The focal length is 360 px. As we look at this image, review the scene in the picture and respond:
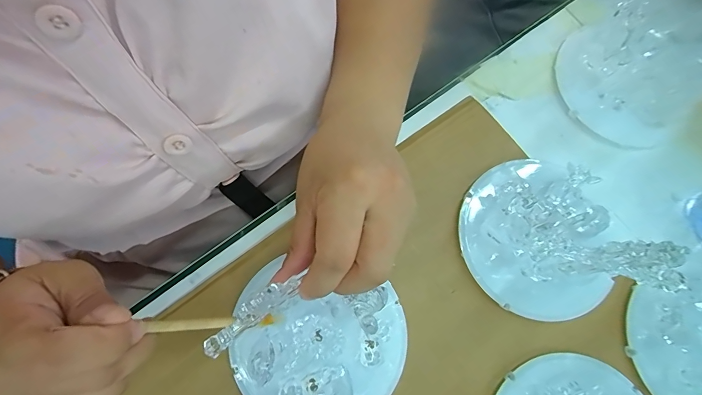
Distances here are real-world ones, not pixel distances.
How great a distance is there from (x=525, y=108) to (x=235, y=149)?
263 mm

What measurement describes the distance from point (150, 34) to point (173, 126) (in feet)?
0.155

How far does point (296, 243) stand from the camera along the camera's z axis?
0.694ft

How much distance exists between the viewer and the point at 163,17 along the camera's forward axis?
16.0 centimetres

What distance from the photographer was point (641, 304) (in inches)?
11.27

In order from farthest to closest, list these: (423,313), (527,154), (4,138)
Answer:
(527,154), (423,313), (4,138)

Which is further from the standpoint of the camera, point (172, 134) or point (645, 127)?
point (645, 127)

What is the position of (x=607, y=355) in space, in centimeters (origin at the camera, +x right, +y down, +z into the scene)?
(19.7, 12.1, 27.8)

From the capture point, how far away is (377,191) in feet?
0.589

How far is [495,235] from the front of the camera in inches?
11.30

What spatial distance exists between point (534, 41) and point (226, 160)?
1.038ft

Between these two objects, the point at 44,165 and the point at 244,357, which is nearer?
the point at 44,165

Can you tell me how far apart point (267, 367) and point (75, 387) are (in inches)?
4.84

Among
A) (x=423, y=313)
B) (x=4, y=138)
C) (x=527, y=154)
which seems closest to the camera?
(x=4, y=138)

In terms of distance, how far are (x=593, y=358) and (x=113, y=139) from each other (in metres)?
0.355

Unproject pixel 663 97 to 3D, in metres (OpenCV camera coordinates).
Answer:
(0.269, -0.086, 0.310)

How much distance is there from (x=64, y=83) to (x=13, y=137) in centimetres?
3.4

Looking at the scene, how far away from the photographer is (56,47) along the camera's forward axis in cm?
15.5

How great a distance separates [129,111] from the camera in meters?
0.183

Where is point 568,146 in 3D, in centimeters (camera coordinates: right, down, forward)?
(19.7, -4.6, 32.7)

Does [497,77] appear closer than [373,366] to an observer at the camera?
No

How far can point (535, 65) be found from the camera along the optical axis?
34.5cm

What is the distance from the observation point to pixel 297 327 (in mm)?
257
